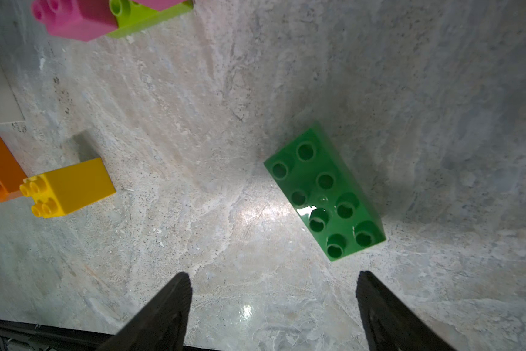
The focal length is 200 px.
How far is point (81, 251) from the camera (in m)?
0.228
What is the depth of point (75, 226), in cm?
21.7
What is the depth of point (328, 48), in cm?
10.3
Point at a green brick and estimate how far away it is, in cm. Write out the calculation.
Pixel: (308, 170)
Endpoints: (290, 142), (363, 248)
Size in the image = sqrt((363 - 290)^2 + (248 - 142)^2) = 129 px
True size: about 6.0 cm
Distance from the camera = focal length * true size / size in the image = 200 * 6.0 / 129 = 9.3 cm
